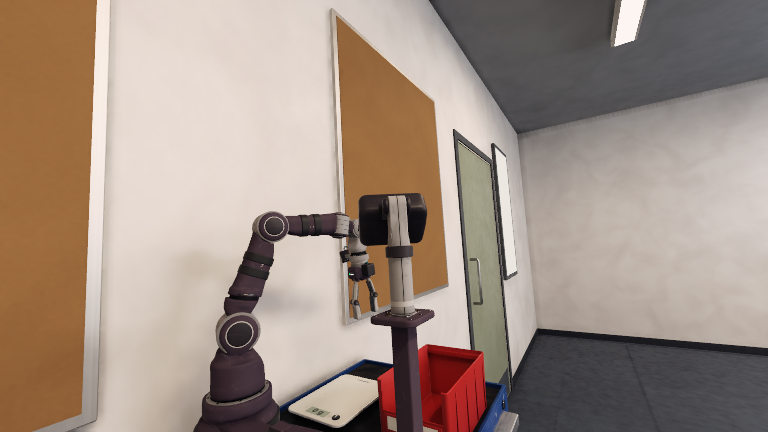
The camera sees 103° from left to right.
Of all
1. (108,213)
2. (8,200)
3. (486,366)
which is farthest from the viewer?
(486,366)

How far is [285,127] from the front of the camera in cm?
87.7

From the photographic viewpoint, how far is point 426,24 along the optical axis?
1.899 m

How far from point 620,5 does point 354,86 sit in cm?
208.1

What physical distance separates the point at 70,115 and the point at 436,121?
1.662 m

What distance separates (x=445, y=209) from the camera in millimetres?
1853

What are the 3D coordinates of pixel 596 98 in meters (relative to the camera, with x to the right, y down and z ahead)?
(2.450, -1.354, 3.547)

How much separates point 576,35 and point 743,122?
2.611m

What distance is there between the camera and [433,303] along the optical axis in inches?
62.18

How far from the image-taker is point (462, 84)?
95.68 inches

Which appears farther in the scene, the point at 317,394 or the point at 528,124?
the point at 528,124

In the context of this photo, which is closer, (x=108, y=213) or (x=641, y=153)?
(x=108, y=213)

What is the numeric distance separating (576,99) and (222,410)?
426.4 centimetres

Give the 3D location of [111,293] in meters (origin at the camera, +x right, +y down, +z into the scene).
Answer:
(-0.462, 0.131, 0.522)

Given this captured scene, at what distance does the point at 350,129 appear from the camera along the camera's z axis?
1107 mm

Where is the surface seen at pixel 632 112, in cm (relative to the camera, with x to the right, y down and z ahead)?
(312.7, -130.3, 387.3)

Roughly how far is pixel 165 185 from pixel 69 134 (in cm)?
15.4

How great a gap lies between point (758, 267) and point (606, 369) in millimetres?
1990

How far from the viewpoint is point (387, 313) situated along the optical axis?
1.208 ft

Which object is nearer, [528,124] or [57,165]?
[57,165]

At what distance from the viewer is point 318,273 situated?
0.927 meters

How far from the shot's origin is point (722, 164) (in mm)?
3418

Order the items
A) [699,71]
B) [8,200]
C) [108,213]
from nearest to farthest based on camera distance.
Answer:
[8,200] → [108,213] → [699,71]
